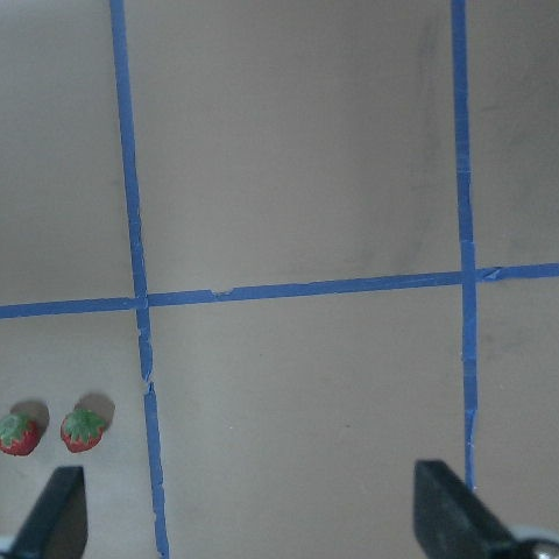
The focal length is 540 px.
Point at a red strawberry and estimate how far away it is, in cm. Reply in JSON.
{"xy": [83, 425], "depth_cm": 40.1}
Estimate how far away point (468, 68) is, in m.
0.38
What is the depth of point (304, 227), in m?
0.40
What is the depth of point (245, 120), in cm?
39.7
